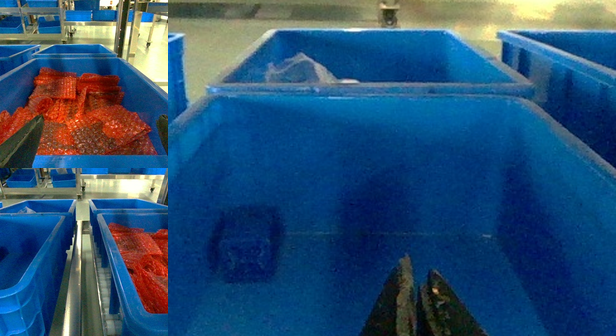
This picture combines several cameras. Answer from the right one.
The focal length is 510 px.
When the spot at (203,332) and the spot at (563,64) are compared by camera distance, the farther is the spot at (563,64).
Going straight from the spot at (240,240) to the spot at (483,143) covers 256 mm.
The actual distance between the spot at (290,50) and the spot at (291,302) is close to 606 mm.
The spot at (387,231) lies at a distance from the spot at (563,64) of about 335 mm.
From the lens, the spot at (483,143) is about 522 mm away.
Seen from the camera, the spot at (290,50) lies at a depth of 940 mm.
Between the spot at (240,240) and the spot at (387,231), the one closer to the camera is the spot at (240,240).
